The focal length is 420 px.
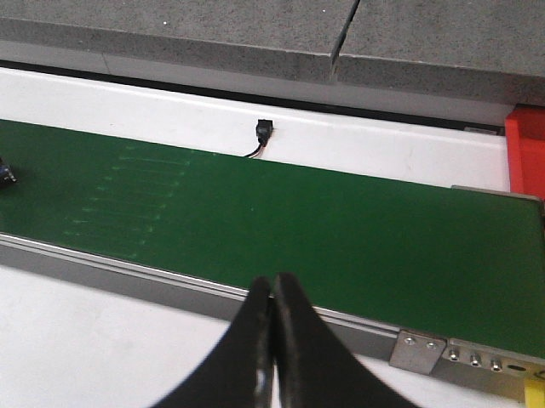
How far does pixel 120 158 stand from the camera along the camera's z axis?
45.8cm

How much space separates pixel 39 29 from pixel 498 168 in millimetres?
668

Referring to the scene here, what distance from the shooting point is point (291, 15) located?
1.904 feet

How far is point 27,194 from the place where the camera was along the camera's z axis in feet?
1.422

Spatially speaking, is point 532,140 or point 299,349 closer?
point 299,349

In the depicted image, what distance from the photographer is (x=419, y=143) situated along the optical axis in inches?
21.15

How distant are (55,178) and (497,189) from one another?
0.488 metres

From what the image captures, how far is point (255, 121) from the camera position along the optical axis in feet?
1.925

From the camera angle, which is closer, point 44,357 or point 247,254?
point 247,254

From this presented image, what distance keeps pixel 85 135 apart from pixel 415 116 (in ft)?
1.380

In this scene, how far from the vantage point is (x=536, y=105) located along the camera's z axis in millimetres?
491

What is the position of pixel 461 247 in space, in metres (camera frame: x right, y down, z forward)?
(0.161, 0.045, 0.355)

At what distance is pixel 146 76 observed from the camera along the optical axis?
0.651 meters

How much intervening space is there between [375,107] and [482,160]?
149mm

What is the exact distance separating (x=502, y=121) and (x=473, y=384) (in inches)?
12.98

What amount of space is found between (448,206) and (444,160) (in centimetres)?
15.2

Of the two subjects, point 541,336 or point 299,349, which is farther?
point 541,336

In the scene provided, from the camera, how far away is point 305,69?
21.10 inches

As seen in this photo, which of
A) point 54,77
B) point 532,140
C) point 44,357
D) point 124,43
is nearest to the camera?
point 44,357

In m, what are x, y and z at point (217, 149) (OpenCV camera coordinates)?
(-0.070, -0.060, 0.557)

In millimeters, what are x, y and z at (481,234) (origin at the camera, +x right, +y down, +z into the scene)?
(181, 34, 363)

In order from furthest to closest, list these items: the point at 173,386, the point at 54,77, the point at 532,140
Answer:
the point at 54,77, the point at 532,140, the point at 173,386

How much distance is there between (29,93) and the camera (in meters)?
0.673
